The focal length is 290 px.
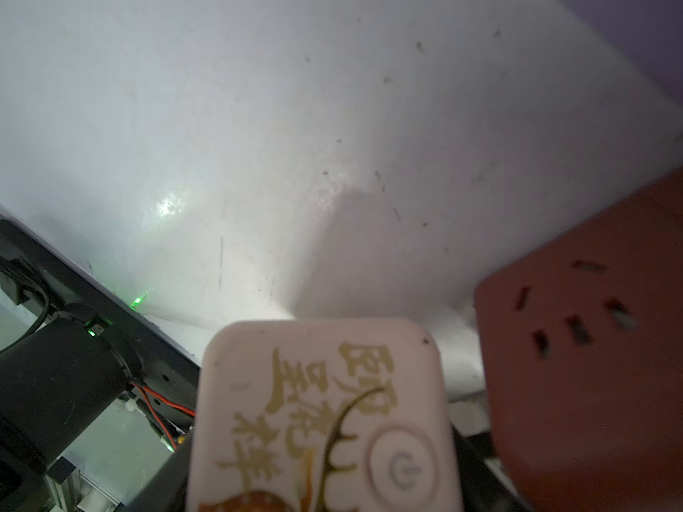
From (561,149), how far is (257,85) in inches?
3.24

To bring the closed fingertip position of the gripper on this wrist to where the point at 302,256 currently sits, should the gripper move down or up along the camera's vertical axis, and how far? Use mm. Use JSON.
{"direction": "up", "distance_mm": 49}

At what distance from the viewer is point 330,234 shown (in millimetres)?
101

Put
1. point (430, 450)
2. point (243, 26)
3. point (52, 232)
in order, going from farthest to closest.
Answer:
1. point (52, 232)
2. point (243, 26)
3. point (430, 450)

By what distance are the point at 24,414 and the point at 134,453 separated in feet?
0.739

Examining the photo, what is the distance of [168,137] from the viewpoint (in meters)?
0.102

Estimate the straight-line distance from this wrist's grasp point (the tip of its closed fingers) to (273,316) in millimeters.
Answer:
50

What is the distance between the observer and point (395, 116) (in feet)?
0.258

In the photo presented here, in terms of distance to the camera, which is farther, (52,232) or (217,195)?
(52,232)

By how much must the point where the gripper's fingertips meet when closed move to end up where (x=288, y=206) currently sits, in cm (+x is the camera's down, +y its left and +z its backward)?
(-6.6, 1.3, -0.5)

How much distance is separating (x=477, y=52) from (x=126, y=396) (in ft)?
0.927

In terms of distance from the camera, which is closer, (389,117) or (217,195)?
(389,117)

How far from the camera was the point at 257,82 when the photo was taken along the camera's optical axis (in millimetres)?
84

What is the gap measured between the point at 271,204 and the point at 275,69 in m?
0.039

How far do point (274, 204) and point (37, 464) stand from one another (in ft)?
0.606

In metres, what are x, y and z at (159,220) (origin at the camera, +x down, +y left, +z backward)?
(-0.015, 0.083, -0.125)

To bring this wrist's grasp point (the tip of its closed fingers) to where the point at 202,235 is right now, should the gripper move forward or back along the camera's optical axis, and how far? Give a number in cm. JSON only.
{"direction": "forward", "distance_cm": 2.5}

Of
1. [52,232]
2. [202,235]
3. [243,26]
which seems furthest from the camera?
[52,232]

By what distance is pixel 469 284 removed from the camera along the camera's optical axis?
96 mm

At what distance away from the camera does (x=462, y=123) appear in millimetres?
75

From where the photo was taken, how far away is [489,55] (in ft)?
0.222

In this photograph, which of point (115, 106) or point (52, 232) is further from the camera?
point (52, 232)

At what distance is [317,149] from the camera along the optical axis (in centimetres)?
8.8

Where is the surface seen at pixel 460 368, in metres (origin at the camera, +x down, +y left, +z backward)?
(0.040, -0.045, -0.114)

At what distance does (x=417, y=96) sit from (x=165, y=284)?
0.477ft

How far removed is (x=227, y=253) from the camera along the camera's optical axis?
0.121 meters

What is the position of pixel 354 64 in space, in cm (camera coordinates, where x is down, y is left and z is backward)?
(-4.7, -0.3, -7.5)
